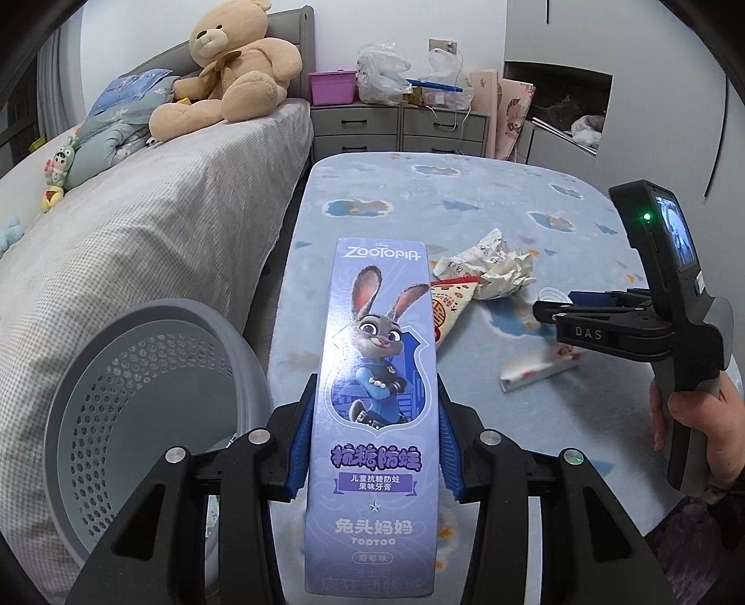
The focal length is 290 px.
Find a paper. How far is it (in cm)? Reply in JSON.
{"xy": [503, 270], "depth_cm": 22.4}
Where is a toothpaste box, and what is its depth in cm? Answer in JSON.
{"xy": [371, 520], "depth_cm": 7.4}
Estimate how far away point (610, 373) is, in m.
0.186
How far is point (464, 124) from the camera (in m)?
1.193
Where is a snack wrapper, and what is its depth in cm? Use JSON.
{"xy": [451, 295], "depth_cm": 20.3}
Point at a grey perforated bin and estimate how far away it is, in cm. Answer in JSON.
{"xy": [169, 374], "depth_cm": 26.3}
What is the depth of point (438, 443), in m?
0.088
